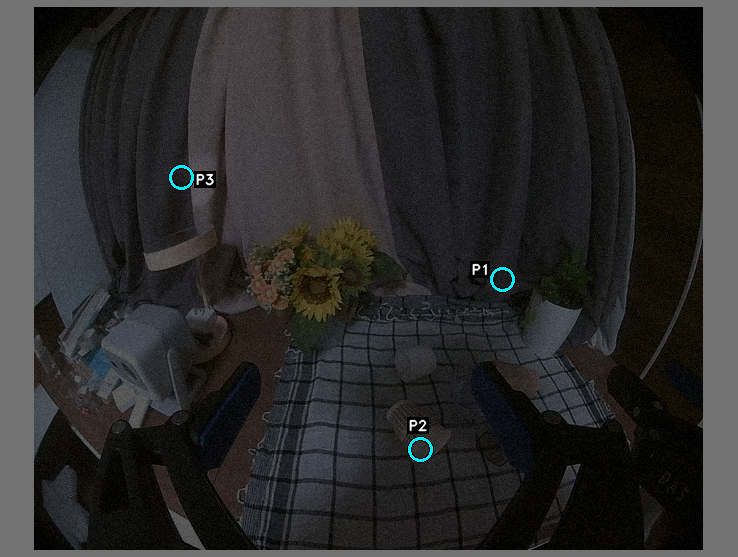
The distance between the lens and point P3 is 52.1 cm.
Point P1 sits 59.0 cm from the camera.
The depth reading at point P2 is 30.6 cm.
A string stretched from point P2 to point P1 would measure 46.6 cm.
